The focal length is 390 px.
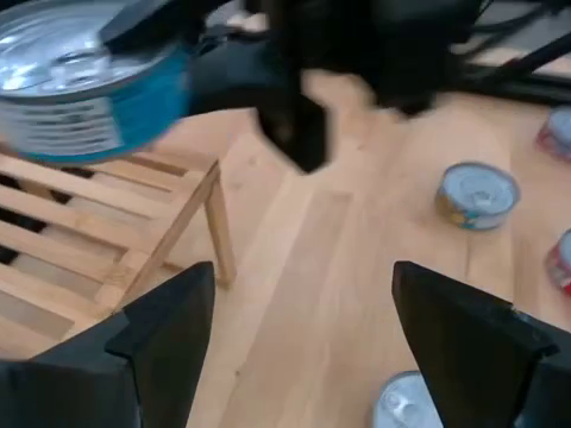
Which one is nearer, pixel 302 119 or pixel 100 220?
pixel 302 119

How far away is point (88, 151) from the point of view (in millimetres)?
157

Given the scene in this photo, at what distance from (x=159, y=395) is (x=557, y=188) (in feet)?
1.907

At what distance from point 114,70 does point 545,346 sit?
161 millimetres

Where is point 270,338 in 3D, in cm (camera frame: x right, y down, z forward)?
(-1.5, 12.2, 37.6)

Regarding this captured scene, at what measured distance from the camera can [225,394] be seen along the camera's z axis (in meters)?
0.341

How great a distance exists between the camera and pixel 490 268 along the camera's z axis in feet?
1.409

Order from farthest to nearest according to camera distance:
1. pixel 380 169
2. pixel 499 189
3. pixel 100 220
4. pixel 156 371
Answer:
pixel 380 169
pixel 499 189
pixel 100 220
pixel 156 371

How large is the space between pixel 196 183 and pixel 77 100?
0.444ft

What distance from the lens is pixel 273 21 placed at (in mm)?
183

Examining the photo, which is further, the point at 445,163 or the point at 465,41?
the point at 445,163

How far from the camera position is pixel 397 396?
31.3cm

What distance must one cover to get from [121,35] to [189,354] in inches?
5.28

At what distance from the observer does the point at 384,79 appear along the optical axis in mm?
179

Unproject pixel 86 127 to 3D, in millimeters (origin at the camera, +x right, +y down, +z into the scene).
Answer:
(-81, -35, 152)

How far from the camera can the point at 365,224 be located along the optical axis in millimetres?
470

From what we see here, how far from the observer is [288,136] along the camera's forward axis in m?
0.231
